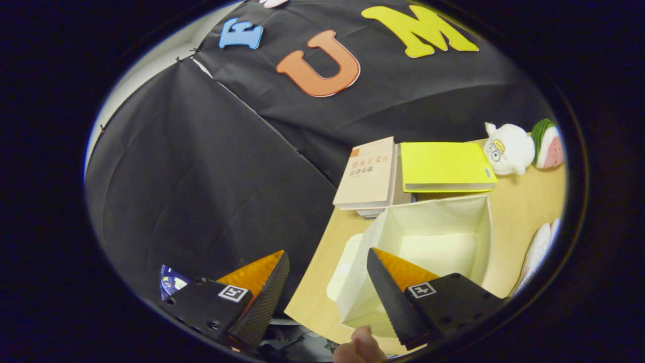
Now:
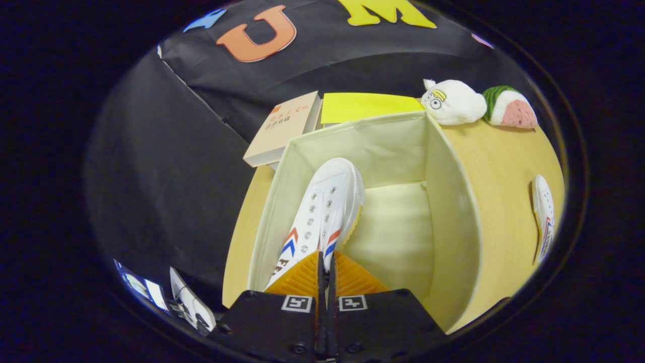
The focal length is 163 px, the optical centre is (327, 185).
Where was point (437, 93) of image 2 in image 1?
[497, 144]
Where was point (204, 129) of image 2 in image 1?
[279, 159]
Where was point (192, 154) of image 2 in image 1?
[268, 181]
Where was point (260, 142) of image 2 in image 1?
[347, 190]
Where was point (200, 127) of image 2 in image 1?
[275, 157]
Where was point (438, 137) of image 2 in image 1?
[487, 216]
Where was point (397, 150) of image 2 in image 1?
[461, 216]
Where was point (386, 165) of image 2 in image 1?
[451, 223]
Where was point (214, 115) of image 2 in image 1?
[288, 146]
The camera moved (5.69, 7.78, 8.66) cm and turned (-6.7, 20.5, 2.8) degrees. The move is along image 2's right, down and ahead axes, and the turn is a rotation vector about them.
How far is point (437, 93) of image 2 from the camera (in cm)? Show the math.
Same point in image 1: (497, 144)
Lens distortion: too large to triangulate
Estimated depth ≈ 25.5 cm
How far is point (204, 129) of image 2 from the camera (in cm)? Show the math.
Same point in image 1: (279, 159)
Lens distortion: too large to triangulate
Estimated depth ≈ 52.2 cm
